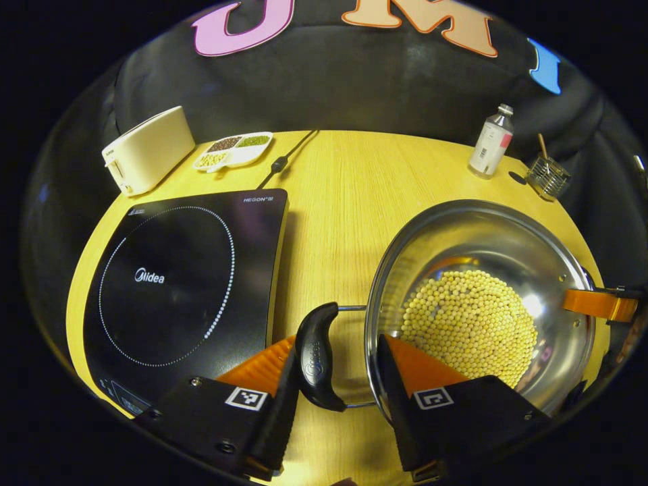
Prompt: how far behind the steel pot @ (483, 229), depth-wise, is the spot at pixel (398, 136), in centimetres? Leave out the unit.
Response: 24.6

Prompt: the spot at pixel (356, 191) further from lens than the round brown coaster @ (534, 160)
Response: round brown coaster not visible

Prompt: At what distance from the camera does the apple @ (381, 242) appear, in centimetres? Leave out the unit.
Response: apple not found

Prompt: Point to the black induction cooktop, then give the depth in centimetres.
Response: (186, 290), 15.6 cm

